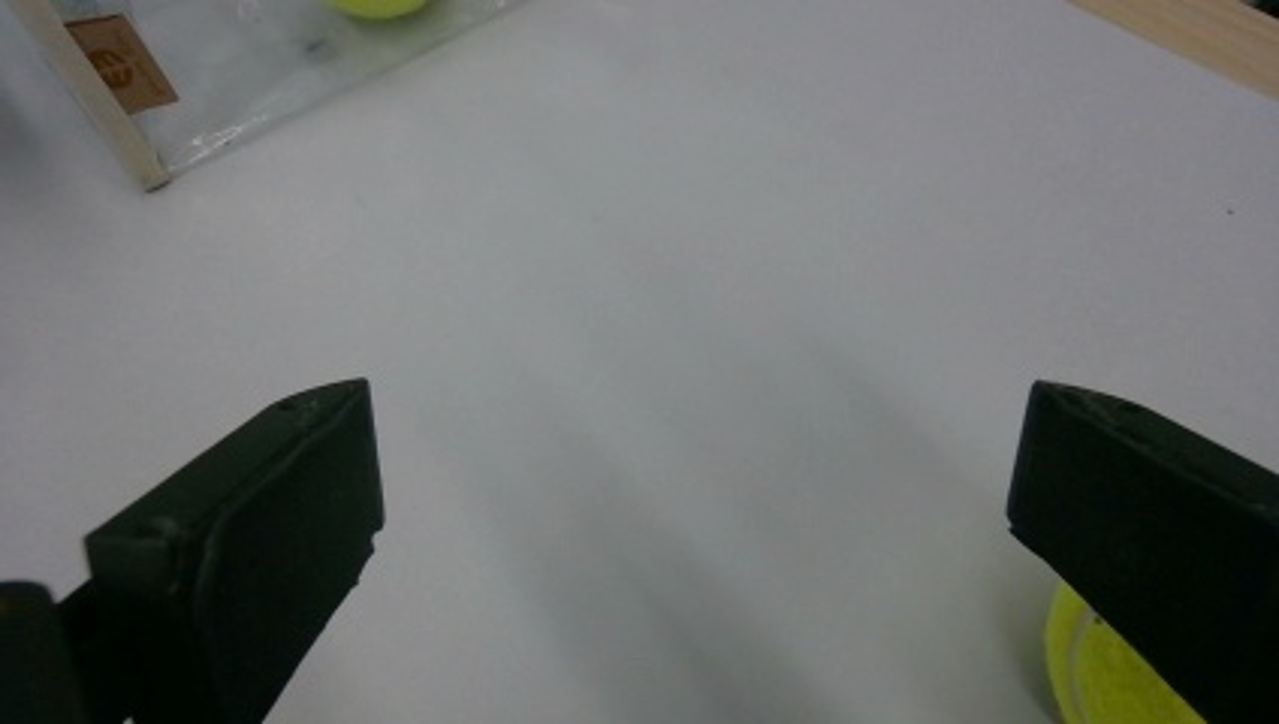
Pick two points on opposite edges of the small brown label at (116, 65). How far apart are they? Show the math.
True span ≈ 1.8 cm
Edges: (100, 77), (142, 48)
Apparent span = √((142 − 100)² + (77 − 48)²) = 51 px
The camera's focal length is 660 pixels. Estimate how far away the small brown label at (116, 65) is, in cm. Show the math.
Distance from the camera = focal length × true span ÷ apparent span = 660 × 1.8 ÷ 51 = 23.3 cm
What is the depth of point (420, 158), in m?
0.260
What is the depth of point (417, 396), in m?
0.212
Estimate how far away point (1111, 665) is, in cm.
13.2
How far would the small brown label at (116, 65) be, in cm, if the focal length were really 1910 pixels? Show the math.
Distance from the camera = focal length × true span ÷ apparent span = 1910 × 1.8 ÷ 51 = 67.4 cm
